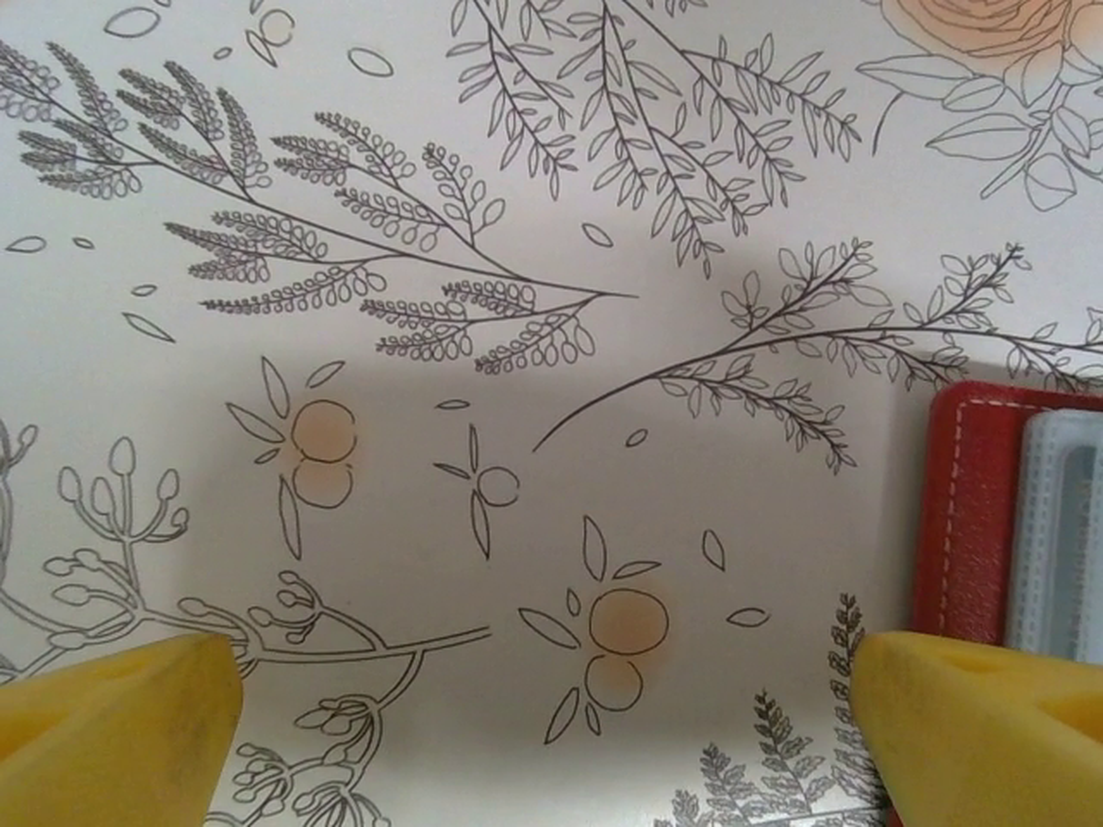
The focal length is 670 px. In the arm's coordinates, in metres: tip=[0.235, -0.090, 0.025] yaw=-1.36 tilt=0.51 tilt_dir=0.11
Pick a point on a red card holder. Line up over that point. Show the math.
Red card holder: pixel (978, 417)
Spot straight below the gripper: (564, 632)
Offset right in the picture: about 0.066 m
Offset up in the picture: about 0.033 m
Picture right, in the arm's axes = (cos(yaw), sin(yaw)) = (cos(-1.36), sin(-1.36)) = (0.209, -0.978)
Picture up, in the arm's axes = (-sin(yaw), cos(yaw)) = (0.978, 0.209)
Move = offset right * picture right + offset up * picture up = 0.066 * (0.209, -0.978) + 0.033 * (0.978, 0.209) = (0.046, -0.058) m
Target = tip + move = (0.235, -0.090) + (0.046, -0.058) = (0.281, -0.148) m
Distance to move = sqrt(0.046^2 + (-0.058)^2) = 0.074 m
Already lined up (within 0.02 m)? 0.074 >= 0.02, so no
